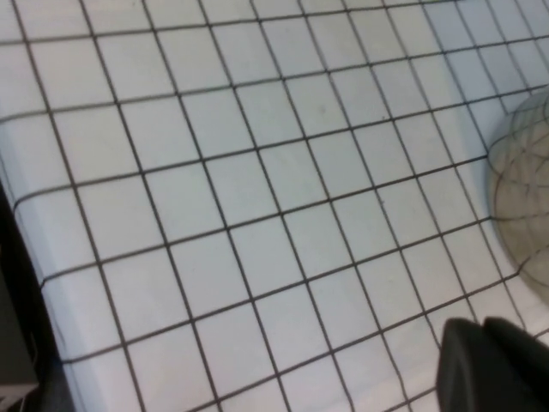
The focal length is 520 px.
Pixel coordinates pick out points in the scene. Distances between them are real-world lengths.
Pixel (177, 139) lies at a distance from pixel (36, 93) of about 0.09 m.
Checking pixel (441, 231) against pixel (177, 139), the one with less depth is pixel (177, 139).
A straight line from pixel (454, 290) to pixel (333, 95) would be 0.17 m long.
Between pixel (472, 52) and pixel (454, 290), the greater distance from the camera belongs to pixel (472, 52).
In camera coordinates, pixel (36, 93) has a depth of 0.32 m.
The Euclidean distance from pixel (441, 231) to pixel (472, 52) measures 0.17 m.
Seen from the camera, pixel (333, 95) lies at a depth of 0.39 m.
